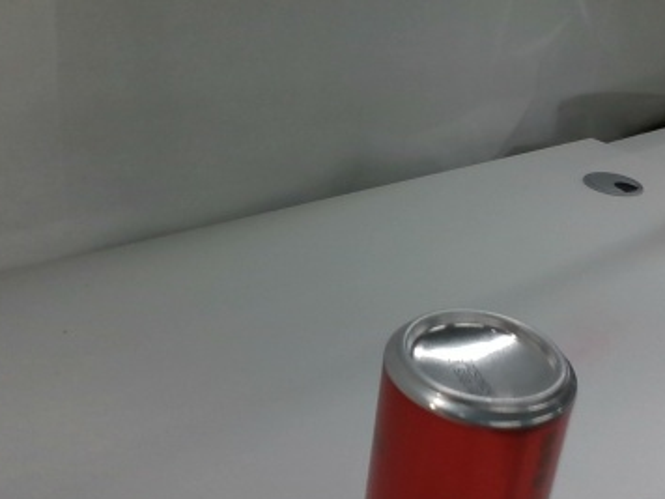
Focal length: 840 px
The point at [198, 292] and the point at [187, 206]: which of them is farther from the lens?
the point at [187, 206]
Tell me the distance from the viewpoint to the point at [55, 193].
0.521 m
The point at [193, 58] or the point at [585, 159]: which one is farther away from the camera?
the point at [585, 159]
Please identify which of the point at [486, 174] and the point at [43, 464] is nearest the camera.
the point at [43, 464]
